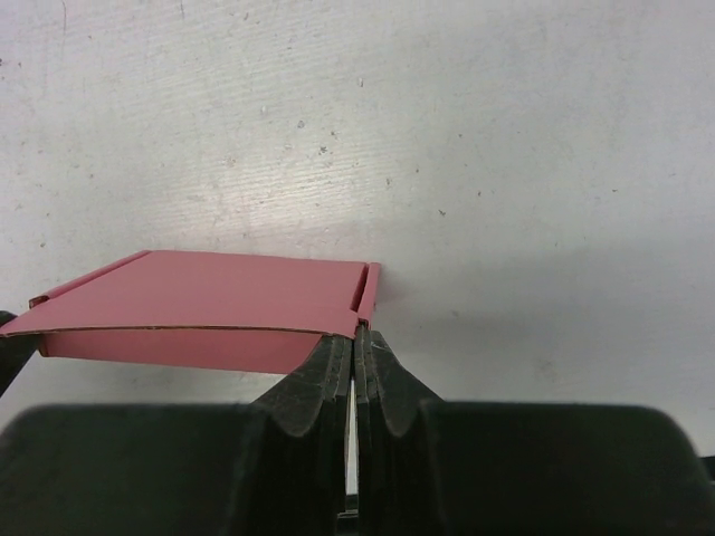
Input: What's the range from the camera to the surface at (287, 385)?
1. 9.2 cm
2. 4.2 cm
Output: 1
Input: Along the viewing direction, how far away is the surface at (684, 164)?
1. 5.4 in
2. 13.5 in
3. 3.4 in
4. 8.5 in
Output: 4
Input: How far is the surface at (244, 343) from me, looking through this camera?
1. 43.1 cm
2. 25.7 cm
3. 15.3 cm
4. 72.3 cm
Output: 3
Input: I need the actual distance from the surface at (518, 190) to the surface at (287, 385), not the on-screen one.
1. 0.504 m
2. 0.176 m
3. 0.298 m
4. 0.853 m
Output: 2
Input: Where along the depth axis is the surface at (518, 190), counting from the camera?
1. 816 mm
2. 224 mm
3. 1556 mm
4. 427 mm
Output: 2
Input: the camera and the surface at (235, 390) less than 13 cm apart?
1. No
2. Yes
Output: 1
